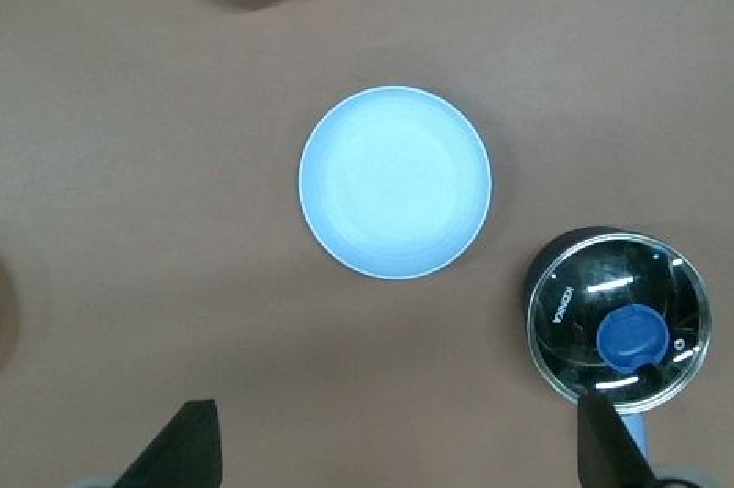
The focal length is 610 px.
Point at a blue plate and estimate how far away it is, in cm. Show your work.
Pixel: (395, 182)
Endpoints: (395, 87), (395, 280)
Span in the image = 280 - 87 = 193 px
Physical span ~ 20.1 cm
Depth = focal length * physical span / span in the image = 610 * 20.1 / 193 = 63.5 cm
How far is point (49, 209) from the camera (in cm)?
65.7
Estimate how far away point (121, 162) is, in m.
0.654
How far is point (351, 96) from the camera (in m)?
0.625
